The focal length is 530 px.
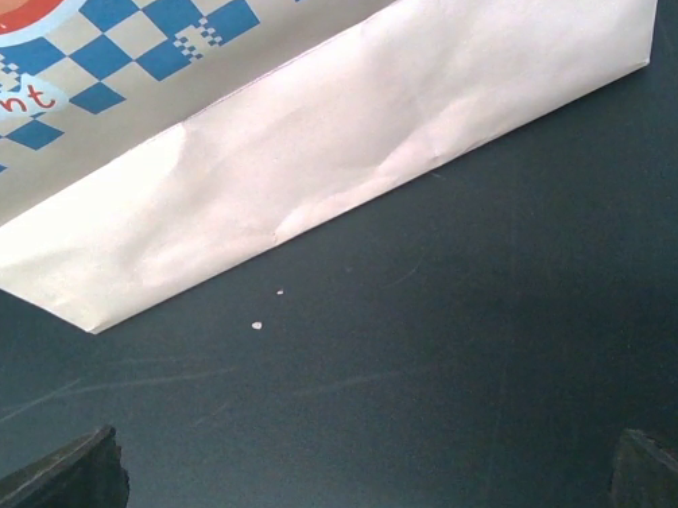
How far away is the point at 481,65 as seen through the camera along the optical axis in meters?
0.195

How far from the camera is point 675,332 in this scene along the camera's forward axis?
0.172 meters

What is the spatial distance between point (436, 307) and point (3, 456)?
218 millimetres

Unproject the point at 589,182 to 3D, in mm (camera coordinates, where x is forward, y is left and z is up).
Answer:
(203, -98, 28)

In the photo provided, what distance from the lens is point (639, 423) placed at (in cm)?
16.5

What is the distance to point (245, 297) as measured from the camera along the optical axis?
0.238 metres

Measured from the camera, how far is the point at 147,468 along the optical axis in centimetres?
22.1

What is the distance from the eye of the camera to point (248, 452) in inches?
8.20

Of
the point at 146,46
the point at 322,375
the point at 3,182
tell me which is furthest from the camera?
the point at 322,375

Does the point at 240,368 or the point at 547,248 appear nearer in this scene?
the point at 547,248

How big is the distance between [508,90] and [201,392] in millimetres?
177

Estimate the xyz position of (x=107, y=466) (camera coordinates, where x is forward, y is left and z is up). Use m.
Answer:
(0.089, 0.040, -0.037)

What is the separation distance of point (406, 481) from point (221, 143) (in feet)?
0.453

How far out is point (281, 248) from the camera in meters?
0.242

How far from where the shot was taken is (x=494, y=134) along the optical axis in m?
0.222

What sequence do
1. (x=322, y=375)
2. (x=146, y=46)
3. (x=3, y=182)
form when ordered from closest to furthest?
(x=146, y=46)
(x=3, y=182)
(x=322, y=375)

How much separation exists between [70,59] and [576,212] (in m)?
0.176

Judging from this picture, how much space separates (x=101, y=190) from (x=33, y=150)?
0.030m

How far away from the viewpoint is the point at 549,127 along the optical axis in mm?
219

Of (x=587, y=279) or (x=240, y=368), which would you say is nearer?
(x=587, y=279)

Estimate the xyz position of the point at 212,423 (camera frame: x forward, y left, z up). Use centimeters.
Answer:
(21.9, 5.3, -7.1)

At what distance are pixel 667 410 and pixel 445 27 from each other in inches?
5.74

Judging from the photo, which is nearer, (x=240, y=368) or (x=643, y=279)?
(x=643, y=279)
